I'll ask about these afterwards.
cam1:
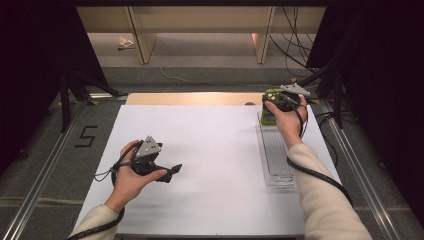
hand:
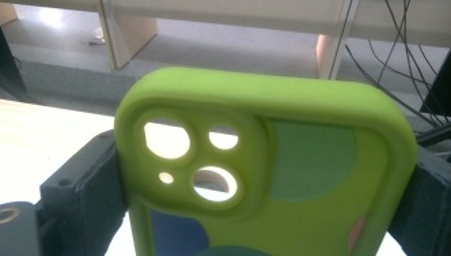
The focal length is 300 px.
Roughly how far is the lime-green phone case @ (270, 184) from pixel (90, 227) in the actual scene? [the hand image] 4.7 cm
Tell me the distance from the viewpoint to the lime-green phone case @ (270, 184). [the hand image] 8.0 cm
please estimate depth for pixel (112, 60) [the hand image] 168.7 cm
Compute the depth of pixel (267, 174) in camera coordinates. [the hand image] 7.9 cm
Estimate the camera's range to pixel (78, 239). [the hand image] 6.8 cm
